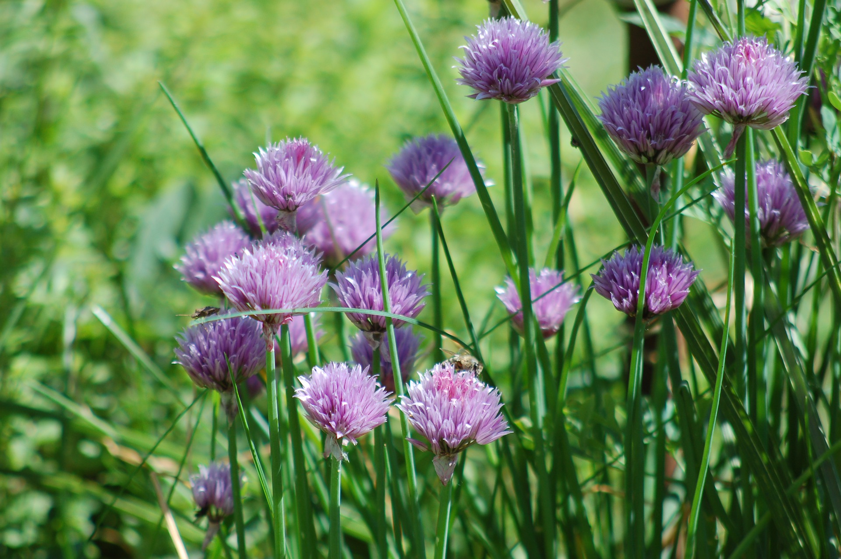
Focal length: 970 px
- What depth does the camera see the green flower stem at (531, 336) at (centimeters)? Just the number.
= 28.6
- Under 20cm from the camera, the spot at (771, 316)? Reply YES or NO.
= NO
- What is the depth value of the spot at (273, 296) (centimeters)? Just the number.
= 25.0
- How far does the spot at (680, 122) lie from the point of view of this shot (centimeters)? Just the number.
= 26.9
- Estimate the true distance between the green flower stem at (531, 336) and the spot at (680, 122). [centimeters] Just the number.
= 7.4
